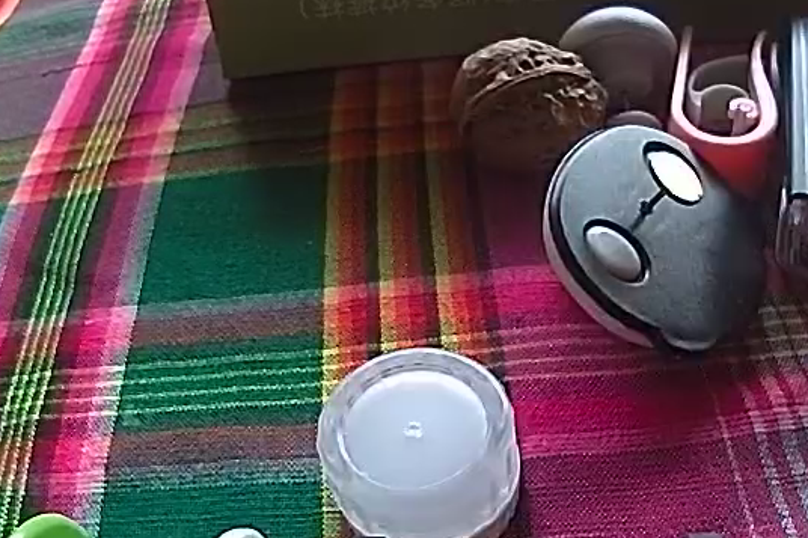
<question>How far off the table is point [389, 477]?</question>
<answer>16 millimeters</answer>
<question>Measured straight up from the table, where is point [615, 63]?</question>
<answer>16 millimeters</answer>
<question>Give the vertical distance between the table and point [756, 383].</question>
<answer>0 millimeters</answer>
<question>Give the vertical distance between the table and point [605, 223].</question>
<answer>20 millimeters</answer>
